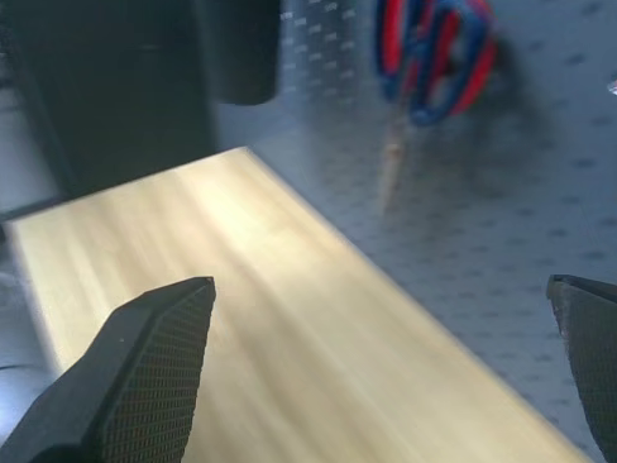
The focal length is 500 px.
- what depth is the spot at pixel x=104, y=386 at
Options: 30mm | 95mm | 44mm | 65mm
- 65mm
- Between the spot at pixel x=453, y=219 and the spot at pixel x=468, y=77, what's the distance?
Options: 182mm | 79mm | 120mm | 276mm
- 120mm
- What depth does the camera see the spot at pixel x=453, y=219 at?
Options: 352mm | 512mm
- 352mm
